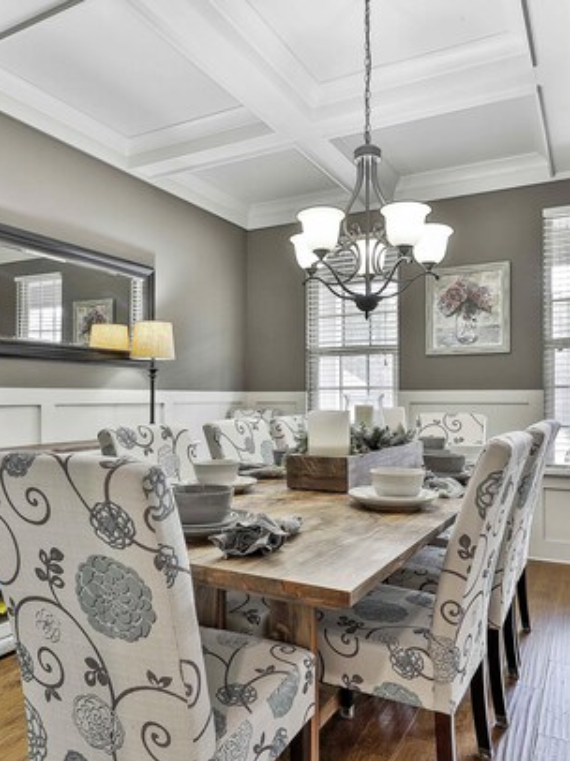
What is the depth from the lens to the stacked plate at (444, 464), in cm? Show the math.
Edges: (423, 461), (465, 464)
Physical size across the view ≈ 17.2 cm
Size in the image = sqrt((465 - 423)^2 + (464 - 461)^2) = 42 px
Focal length ≈ 580 px
Distance from the camera = focal length * physical size / size in the image = 580 * 17.2 / 42 = 237.5 cm
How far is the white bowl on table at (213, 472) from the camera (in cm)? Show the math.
Edges: (193, 470), (238, 473)
Physical size across the view ≈ 14.8 cm
Size in the image = sqrt((238 - 193)^2 + (473 - 470)^2) = 45 px
Distance from the camera = focal length * physical size / size in the image = 580 * 14.8 / 45 = 190.8 cm
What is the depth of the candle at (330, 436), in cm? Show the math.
Edges: (328, 410), (328, 456)
Physical size across the view ≈ 16.8 cm
Size in the image = 456 - 410 = 46 px
Distance from the camera = focal length * physical size / size in the image = 580 * 16.8 / 46 = 211.8 cm
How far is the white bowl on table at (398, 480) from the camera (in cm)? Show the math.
Edges: (370, 482), (423, 482)
Physical size across the view ≈ 16.0 cm
Size in the image = 423 - 370 = 53 px
Distance from the camera = focal length * physical size / size in the image = 580 * 16.0 / 53 = 175.1 cm
